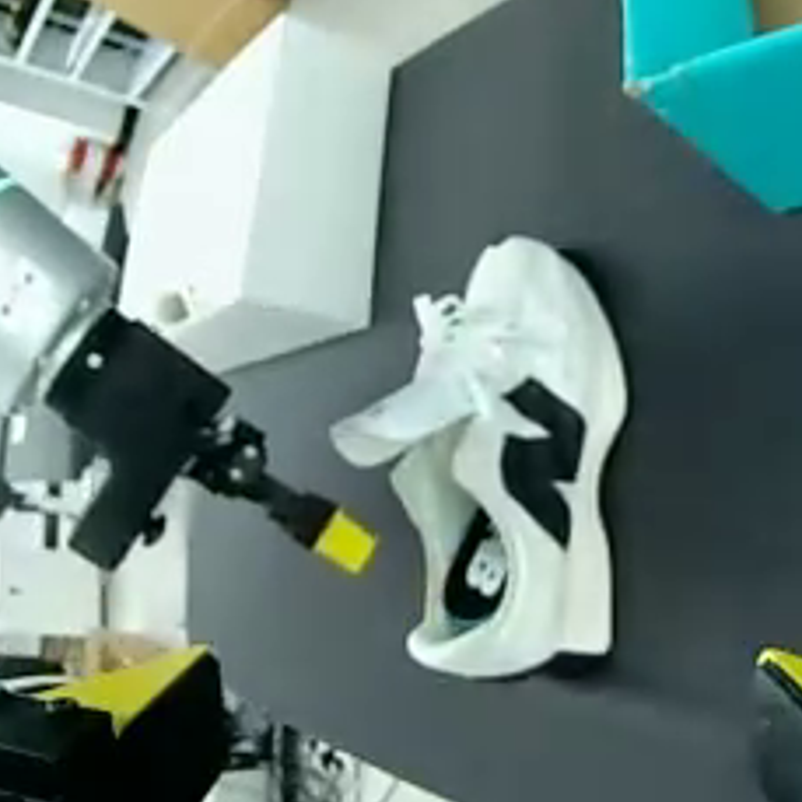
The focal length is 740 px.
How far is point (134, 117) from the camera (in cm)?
470.9
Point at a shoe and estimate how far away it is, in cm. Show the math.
Location: (506, 418)
Edge pixels: (441, 300), (572, 655)
Apparent span = √((572 − 441)² + (655 − 300)²) = 378 px
Actual span ≈ 24.5 cm
Distance from the camera = focal length × actual span / apparent span = 740 × 24.5 / 378 = 48.0 cm
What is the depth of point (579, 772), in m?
0.45
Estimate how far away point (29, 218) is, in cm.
29.4
